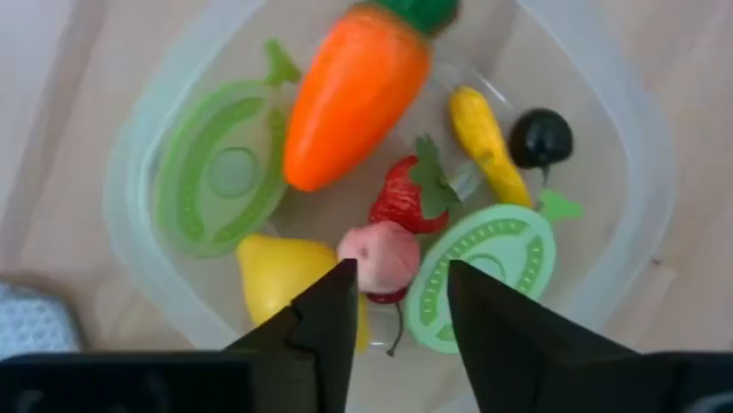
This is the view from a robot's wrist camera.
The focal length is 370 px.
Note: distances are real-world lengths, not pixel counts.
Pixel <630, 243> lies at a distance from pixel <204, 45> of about 24.9 cm.
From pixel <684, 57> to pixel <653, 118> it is 3.3 cm.
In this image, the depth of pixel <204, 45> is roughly 18.2 cm.
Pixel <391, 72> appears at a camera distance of 13.6 cm.
